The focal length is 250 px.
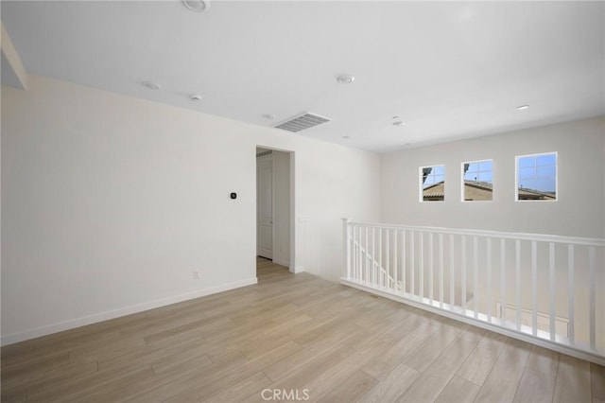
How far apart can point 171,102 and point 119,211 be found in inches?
60.0

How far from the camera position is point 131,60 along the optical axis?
2.31m

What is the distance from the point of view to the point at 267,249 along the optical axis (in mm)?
6043

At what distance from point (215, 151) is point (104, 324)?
8.27ft

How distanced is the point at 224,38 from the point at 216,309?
298 centimetres

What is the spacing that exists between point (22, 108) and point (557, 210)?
294 inches

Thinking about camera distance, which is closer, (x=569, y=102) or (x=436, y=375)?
(x=436, y=375)

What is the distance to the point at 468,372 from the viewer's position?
79.0 inches

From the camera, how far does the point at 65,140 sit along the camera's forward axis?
2688 mm

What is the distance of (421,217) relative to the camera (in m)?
6.08

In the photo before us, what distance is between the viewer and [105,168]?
290 cm

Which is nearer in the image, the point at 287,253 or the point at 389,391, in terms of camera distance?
the point at 389,391

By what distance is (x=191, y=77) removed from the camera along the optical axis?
2621 millimetres

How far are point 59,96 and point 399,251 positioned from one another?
718 centimetres

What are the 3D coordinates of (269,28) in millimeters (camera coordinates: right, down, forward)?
(-249, -1319, 1895)

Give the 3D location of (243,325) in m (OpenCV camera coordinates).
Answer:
(-0.66, 1.39, 2.77)

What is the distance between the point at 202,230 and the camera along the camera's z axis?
3650mm

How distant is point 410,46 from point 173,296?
3946 millimetres

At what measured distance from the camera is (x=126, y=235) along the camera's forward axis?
3045mm

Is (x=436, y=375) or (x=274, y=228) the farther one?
(x=274, y=228)

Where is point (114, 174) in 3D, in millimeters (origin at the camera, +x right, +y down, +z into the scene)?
(-2243, -322, 2963)

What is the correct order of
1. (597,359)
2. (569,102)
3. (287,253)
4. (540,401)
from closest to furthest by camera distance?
1. (540,401)
2. (597,359)
3. (569,102)
4. (287,253)

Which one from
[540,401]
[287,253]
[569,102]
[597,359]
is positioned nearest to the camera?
[540,401]
